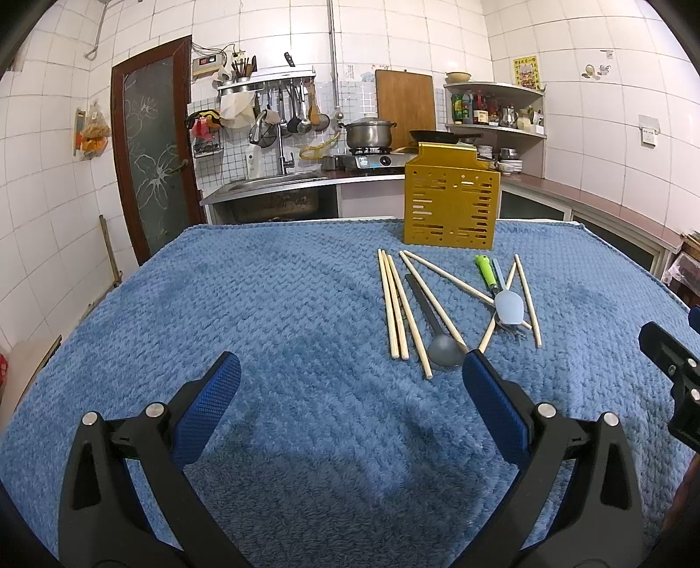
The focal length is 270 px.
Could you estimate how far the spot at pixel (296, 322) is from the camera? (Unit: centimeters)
About 26.6cm from the camera.
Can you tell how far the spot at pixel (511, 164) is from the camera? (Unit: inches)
I'd say 59.2in.
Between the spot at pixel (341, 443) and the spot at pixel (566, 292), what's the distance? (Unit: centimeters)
Around 32.8cm, point to point.
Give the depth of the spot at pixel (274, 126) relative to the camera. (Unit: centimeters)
130.9cm, roughly.
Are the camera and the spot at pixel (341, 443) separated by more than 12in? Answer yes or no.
no
